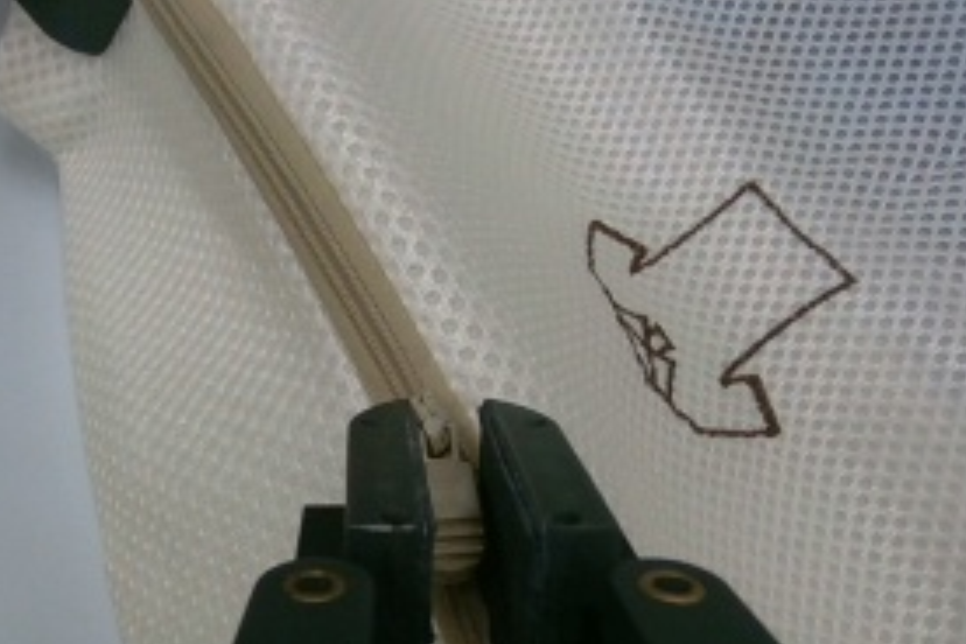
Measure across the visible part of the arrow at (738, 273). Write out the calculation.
Actual span: about 5.2 cm
Opposite edges: (642, 370), (793, 219)
Span in pixels = sqrt((793 - 642)^2 + (370 - 219)^2) = 214 px
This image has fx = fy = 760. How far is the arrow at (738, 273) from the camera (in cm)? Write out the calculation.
Depth = focal length * actual span / span in pixels = 760 * 5.2 / 214 = 18.5 cm
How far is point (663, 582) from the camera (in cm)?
7.0
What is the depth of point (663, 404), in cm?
17.7
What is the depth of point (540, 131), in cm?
20.4
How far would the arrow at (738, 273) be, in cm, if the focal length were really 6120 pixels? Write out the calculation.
Depth = focal length * actual span / span in pixels = 6120 * 5.2 / 214 = 148.7 cm
